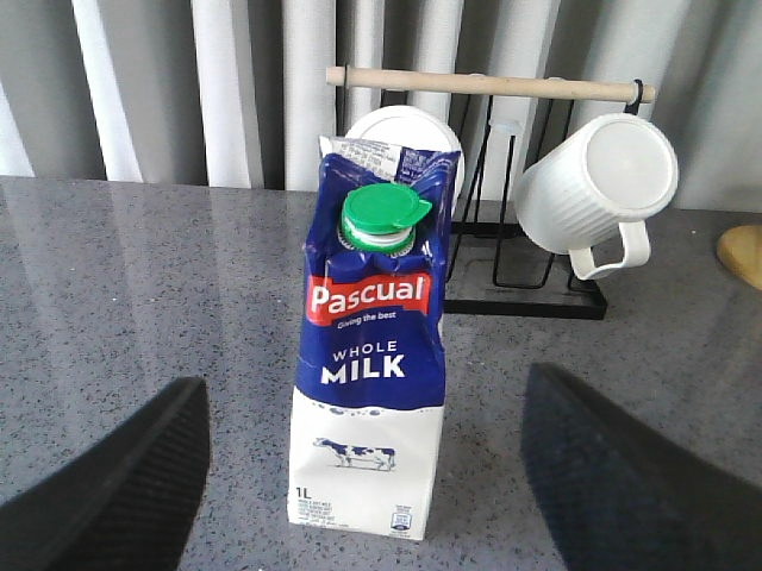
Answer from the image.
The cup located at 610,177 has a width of 11.1 cm.
